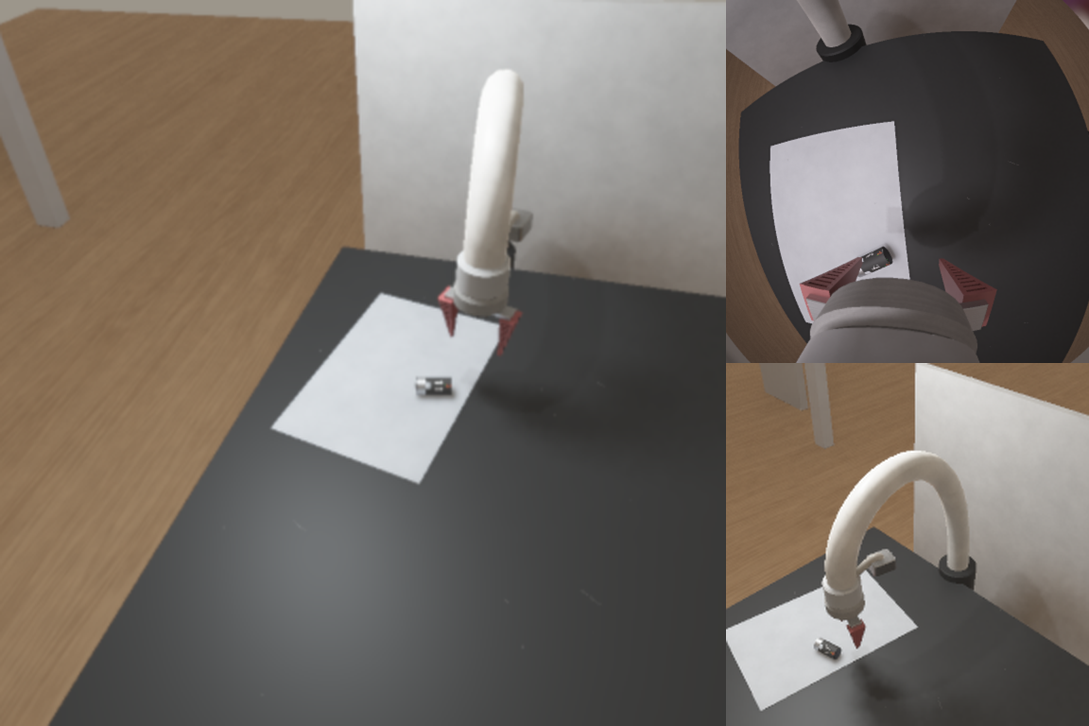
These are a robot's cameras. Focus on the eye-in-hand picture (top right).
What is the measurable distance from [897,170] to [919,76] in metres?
0.148

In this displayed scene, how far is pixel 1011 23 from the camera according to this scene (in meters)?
0.988

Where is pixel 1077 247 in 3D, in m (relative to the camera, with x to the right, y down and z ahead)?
(0.355, 0.141, 0.211)

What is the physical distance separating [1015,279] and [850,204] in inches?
11.43

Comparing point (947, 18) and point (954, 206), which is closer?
point (954, 206)

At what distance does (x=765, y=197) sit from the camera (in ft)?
0.753

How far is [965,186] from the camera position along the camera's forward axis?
0.221 metres

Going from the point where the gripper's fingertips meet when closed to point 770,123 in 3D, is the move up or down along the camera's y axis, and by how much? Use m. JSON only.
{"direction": "up", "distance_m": 0.177}

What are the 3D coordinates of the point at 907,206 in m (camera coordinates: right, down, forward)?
(0.001, 0.033, 0.223)

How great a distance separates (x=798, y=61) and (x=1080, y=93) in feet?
7.421

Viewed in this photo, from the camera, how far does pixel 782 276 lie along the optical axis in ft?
0.738

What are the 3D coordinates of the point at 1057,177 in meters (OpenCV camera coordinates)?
(0.259, -0.007, 0.217)

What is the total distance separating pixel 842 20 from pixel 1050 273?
0.567 m

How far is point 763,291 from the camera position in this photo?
0.979 m

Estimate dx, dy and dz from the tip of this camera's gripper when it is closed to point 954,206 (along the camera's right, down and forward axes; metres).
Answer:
(0.069, -0.037, 0.083)

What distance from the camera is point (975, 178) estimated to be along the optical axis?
221mm

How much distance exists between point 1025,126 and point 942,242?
224 mm

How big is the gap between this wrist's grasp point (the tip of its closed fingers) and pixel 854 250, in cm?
11.2

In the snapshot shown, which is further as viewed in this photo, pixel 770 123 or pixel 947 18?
pixel 947 18

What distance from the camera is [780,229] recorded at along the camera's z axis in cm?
22.5

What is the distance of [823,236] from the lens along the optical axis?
223 mm

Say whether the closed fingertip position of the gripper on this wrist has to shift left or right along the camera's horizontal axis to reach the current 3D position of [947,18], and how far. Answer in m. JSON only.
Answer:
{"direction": "right", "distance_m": 0.115}

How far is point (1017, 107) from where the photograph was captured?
0.222 meters

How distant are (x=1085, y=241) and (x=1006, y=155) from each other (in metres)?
0.295
